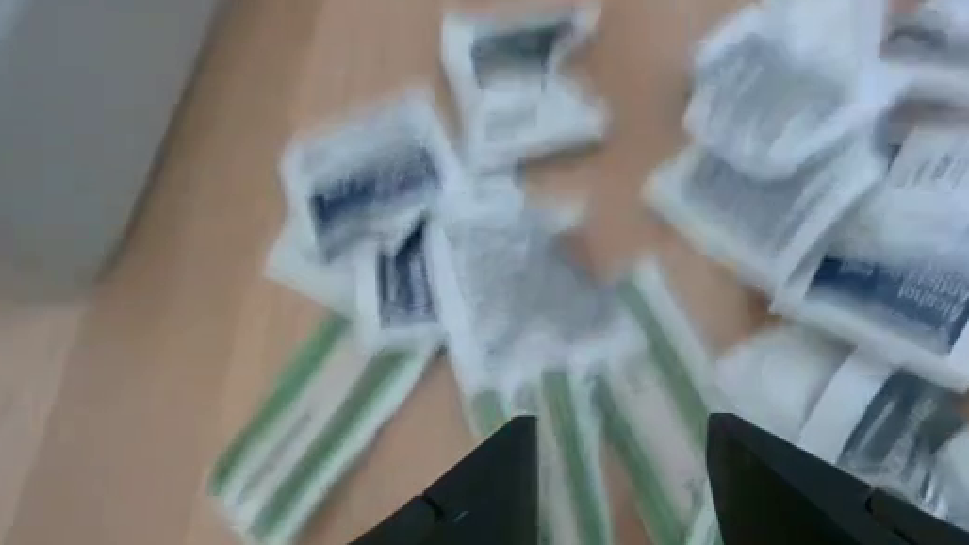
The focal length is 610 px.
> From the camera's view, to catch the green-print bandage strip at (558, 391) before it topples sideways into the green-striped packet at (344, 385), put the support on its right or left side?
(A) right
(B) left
(B)
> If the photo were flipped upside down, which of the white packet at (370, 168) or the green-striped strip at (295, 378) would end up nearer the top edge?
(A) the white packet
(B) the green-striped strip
(B)
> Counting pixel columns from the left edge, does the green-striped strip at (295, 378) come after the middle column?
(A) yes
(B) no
(B)
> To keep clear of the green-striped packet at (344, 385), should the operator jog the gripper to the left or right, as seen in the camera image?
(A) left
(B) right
(B)
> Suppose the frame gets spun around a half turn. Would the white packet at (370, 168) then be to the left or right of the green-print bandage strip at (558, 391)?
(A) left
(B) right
(B)
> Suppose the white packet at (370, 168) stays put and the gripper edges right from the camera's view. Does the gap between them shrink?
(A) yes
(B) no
(B)
